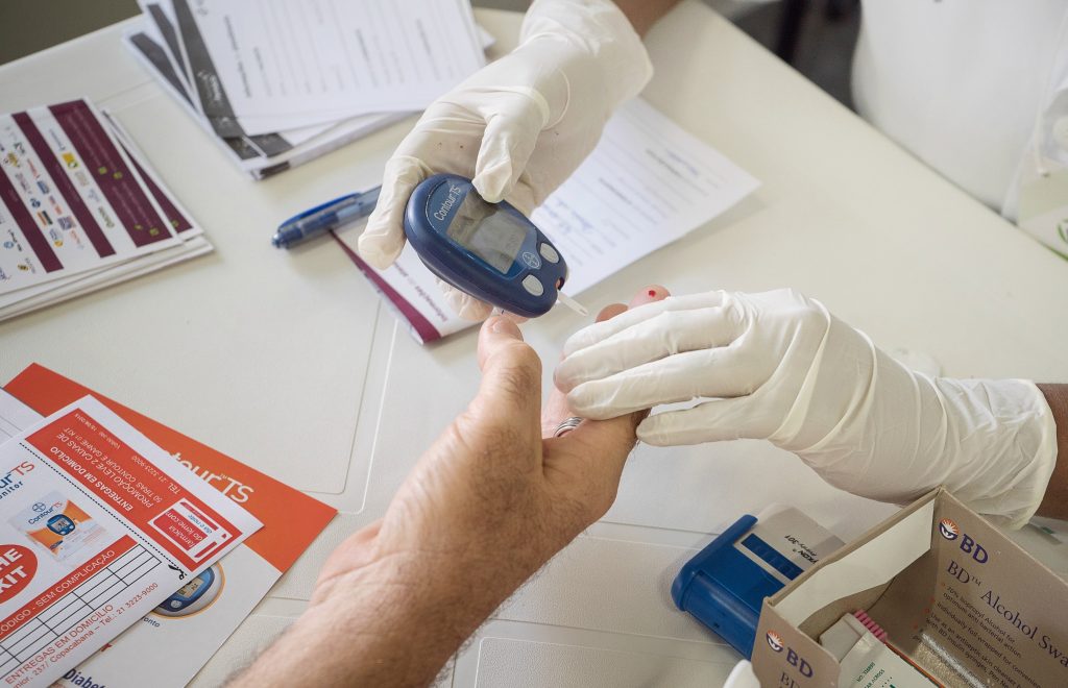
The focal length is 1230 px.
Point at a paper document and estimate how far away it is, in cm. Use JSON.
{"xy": [592, 212], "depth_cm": 61.8}
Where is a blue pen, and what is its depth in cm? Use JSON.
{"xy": [325, 218], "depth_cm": 59.2}
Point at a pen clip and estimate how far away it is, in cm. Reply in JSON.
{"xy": [319, 209], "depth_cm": 59.5}
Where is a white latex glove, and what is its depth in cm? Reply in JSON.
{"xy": [816, 397], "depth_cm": 49.1}
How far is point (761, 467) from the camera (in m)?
0.535
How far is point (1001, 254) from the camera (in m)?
0.605
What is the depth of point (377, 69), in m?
0.659
